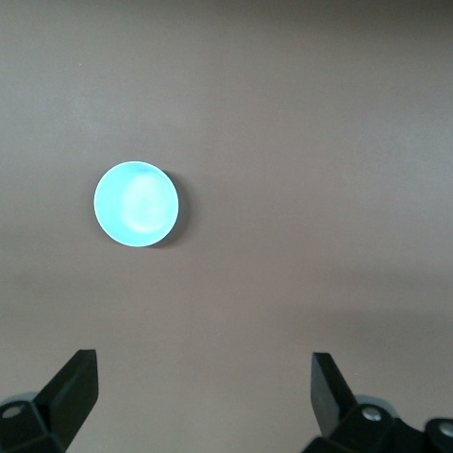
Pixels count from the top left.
the blue bowl seen at 136,202 left/right of gripper: Left.
TCP approach offset of the blue bowl seen at 136,202: 15.6 inches.
Image-frame vertical shift to point the jaws at the blue bowl seen at 136,202: Up.
